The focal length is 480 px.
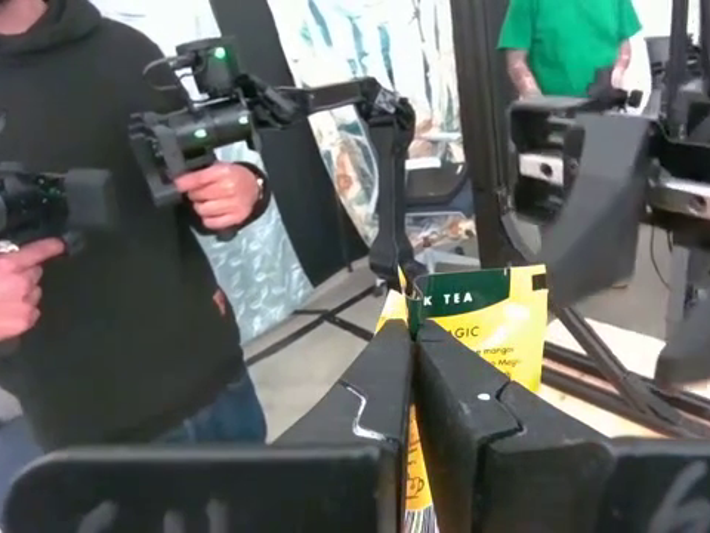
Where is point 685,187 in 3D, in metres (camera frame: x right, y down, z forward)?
(0.113, -0.027, 0.158)

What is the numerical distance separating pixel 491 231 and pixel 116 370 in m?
0.54

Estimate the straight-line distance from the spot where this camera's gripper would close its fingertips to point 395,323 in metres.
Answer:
0.01

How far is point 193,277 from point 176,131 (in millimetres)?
307

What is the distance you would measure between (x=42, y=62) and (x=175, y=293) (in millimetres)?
315

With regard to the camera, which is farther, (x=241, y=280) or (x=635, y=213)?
(x=241, y=280)

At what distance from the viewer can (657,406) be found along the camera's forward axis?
588 mm

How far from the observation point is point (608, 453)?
37 millimetres

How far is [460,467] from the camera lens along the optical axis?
0.233 feet

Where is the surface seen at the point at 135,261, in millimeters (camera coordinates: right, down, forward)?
(-283, -7, 629)

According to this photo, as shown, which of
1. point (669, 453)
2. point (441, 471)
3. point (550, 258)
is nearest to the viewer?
point (669, 453)

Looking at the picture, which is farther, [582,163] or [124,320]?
[124,320]

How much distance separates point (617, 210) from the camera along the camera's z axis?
5.93 inches

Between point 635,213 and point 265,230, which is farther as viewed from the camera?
point 265,230

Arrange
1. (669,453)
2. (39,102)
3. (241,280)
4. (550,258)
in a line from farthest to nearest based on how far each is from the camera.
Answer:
(241,280)
(39,102)
(550,258)
(669,453)

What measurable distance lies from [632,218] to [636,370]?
0.64 meters

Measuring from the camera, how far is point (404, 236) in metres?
0.87

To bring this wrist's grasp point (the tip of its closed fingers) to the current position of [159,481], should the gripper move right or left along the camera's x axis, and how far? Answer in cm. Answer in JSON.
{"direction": "left", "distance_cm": 2.9}

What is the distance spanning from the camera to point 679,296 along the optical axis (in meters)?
1.54

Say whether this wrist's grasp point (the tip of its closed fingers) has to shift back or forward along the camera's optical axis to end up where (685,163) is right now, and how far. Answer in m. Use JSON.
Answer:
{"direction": "forward", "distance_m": 0.050}

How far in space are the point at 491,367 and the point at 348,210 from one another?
2.92m

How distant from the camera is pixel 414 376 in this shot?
90 mm

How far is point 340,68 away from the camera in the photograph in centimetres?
273.3

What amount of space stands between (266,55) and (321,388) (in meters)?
1.71

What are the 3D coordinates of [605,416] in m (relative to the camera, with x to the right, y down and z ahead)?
(0.338, 0.202, 0.631)

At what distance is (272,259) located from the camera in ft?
9.05

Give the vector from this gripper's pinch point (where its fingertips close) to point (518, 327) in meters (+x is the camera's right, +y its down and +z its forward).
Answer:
(0.026, -0.002, 0.008)
